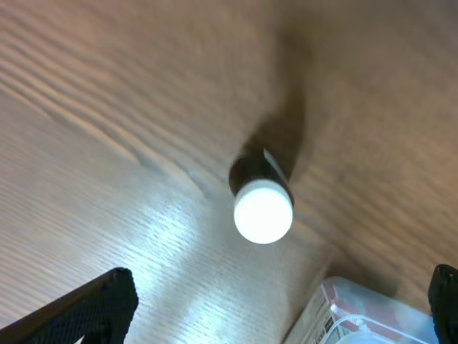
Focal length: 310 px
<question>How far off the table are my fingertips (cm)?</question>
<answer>17.3</answer>
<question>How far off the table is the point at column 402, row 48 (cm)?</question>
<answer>0.0</answer>
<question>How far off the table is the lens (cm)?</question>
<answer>26.1</answer>
